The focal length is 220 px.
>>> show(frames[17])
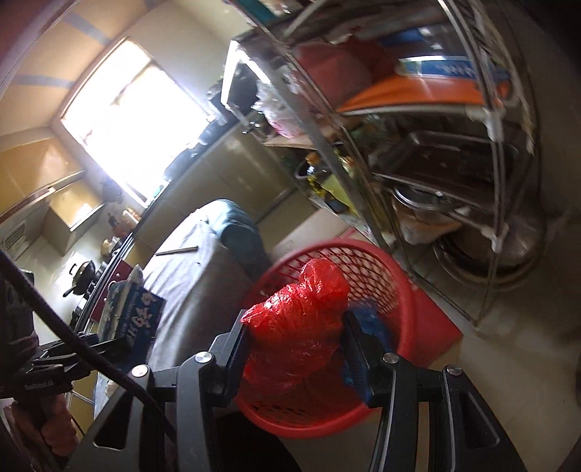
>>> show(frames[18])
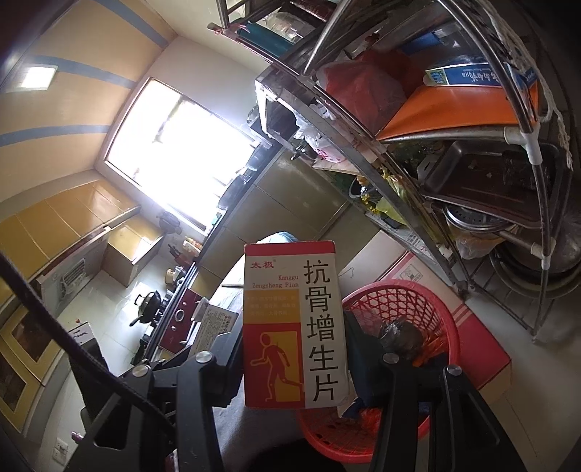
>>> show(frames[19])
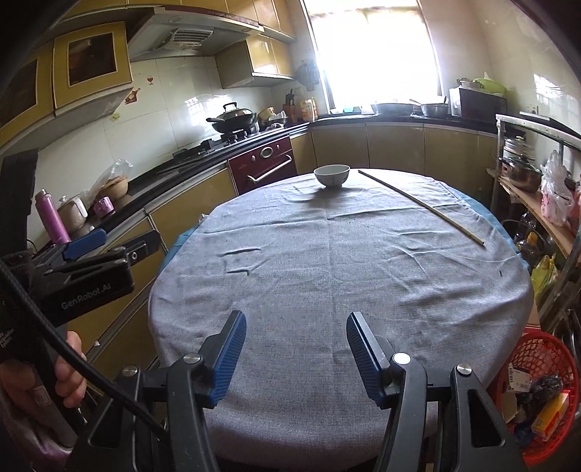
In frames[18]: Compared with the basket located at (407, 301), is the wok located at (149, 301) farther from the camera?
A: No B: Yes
B: Yes
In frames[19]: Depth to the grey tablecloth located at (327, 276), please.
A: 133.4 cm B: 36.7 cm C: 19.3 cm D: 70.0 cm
B: 36.7 cm
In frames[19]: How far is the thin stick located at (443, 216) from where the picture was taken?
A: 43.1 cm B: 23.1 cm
A: 43.1 cm
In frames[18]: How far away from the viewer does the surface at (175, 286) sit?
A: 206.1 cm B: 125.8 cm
A: 206.1 cm
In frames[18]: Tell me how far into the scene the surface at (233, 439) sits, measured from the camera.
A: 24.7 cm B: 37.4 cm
A: 24.7 cm
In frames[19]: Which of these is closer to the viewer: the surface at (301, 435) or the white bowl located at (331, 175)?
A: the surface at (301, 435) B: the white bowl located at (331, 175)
A: the surface at (301, 435)
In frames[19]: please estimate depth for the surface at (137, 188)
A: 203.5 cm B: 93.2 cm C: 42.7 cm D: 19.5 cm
B: 93.2 cm
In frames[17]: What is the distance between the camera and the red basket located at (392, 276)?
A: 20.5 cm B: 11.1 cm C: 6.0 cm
A: 20.5 cm
